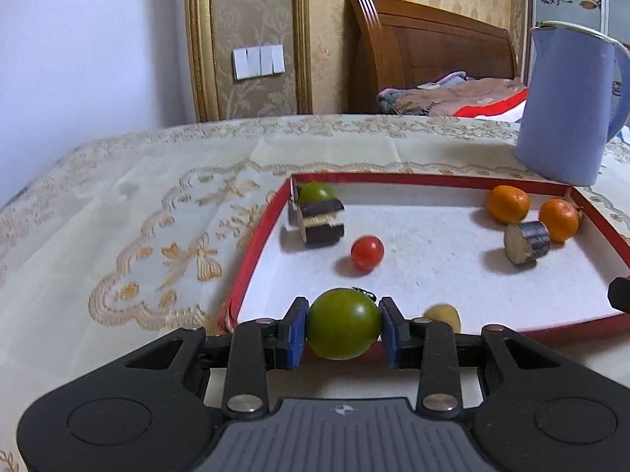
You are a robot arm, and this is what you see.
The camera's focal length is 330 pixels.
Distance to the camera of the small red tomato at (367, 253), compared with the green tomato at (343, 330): farther.
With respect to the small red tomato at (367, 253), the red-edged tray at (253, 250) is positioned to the left in the frame.
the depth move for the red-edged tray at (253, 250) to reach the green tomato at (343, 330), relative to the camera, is closer
